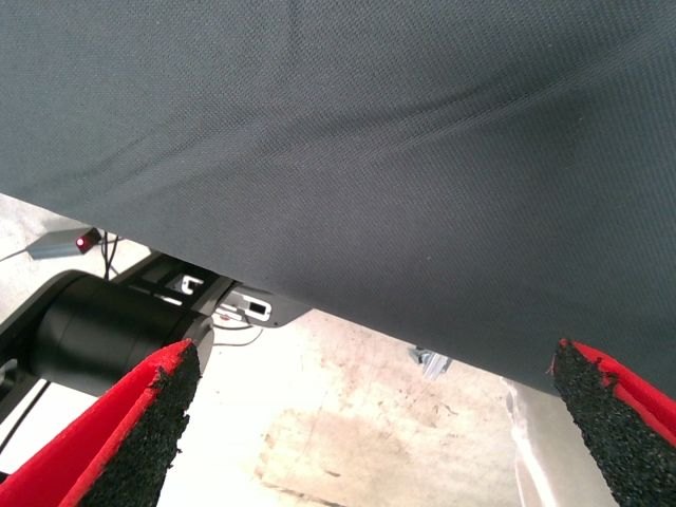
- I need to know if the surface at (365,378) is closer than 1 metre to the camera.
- No.
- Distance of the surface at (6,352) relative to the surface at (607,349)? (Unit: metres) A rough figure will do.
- 0.5 metres.
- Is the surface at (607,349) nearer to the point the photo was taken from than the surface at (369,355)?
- Yes.
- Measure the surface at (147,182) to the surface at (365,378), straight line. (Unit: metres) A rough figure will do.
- 1.5 metres.
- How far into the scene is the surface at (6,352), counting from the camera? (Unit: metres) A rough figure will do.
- 0.4 metres.
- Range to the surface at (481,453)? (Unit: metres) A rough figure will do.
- 1.7 metres.
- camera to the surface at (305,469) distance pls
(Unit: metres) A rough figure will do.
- 2.1 metres.
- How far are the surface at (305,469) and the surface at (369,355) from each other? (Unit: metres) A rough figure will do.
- 1.0 metres.
